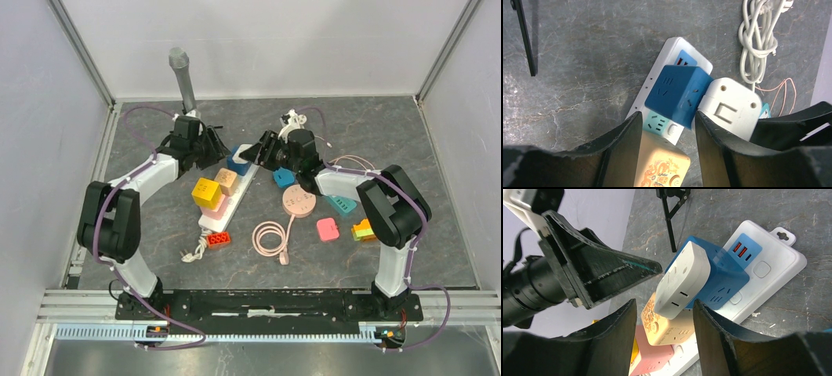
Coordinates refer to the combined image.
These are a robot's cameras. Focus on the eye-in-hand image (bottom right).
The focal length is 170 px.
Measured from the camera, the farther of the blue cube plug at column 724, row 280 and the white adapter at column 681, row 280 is the blue cube plug.
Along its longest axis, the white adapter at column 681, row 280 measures 3 in.
